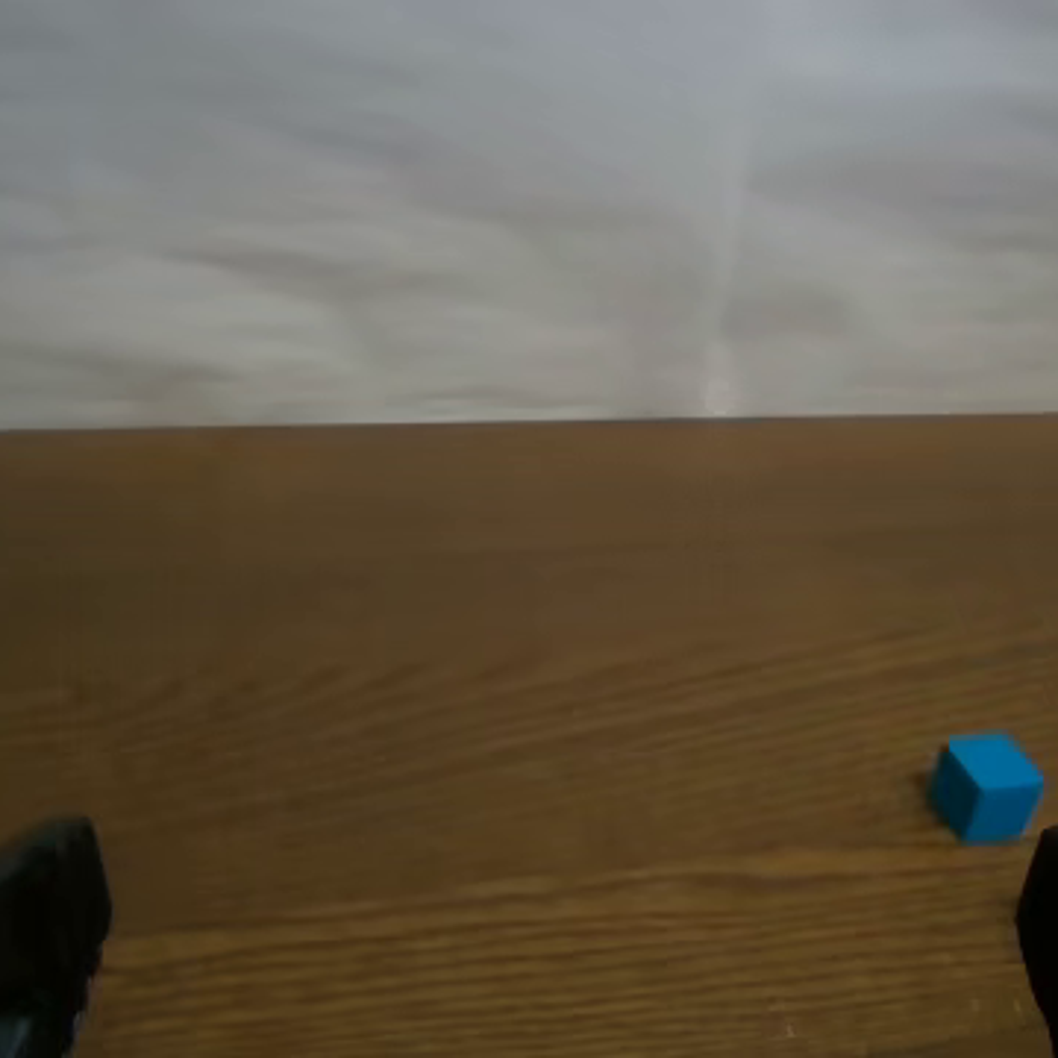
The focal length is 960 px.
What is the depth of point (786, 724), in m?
0.40
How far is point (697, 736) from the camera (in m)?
0.38
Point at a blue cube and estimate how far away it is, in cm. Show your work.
Position in the image: (988, 780)
Endpoints: (985, 736), (985, 841)
Span in pixels = 841 - 736 = 105 px
Actual span ≈ 3.7 cm
Depth = focal length · actual span / span in pixels = 960 · 3.7 / 105 = 33.8 cm
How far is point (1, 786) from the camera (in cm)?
33.7
